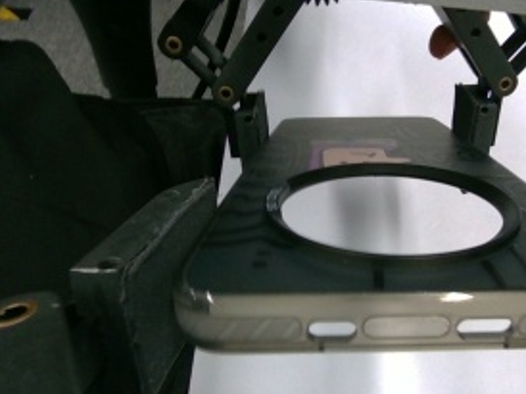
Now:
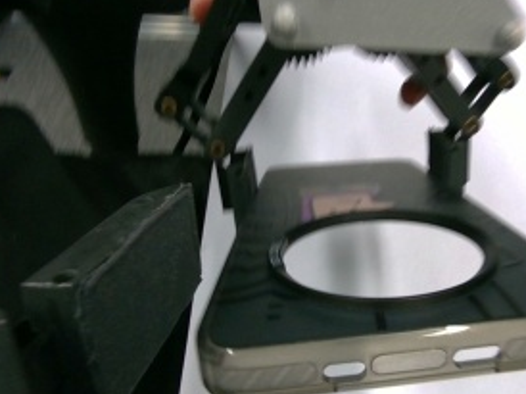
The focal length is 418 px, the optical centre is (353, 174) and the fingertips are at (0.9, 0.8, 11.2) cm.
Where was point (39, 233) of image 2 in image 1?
[56, 174]
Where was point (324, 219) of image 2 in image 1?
[332, 169]
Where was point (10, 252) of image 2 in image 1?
[28, 192]
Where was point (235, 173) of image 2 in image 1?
[244, 118]
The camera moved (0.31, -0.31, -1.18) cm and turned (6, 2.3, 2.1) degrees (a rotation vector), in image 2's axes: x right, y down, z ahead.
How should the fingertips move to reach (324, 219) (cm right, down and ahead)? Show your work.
Same point in image 1: (332, 169)
Lens distortion: small
With the camera's turn undone = (332, 169) rotated by (-6, -2.3, -2.1) degrees = (316, 214)
Parallax in x = 316 − 324 = -8 px, too small to triangulate
Depth by eye ≈ 14.4 cm
Right of the camera = (x − centre x) × depth / focal length = (324 − 353) × 14.4 / 418 = -1.0 cm
Down from the camera = (y − centre y) × depth / focal length = (219 − 174) × 14.4 / 418 = 1.6 cm
Offset = (right, down, depth) − fingertips = (-1.0, 1.6, 14.4) − (0.9, 0.8, 11.2) = (-1.9, 0.8, 3.2) cm
Between the fingers? no
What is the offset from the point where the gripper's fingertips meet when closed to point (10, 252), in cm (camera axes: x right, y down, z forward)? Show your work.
Same point in image 1: (28, 192)
Lens distortion: small, but the point shifts too little to triangulate reliably
Depth by eye ≈ 22.3 cm
Right of the camera ≈ -18.5 cm
Down from the camera ≈ 4.2 cm
Offset = (right, down, depth) − fingertips = (-18.5, 4.2, 22.3) − (0.9, 0.8, 11.2) = (-19.4, 3.4, 11.1) cm
Between the fingers? no
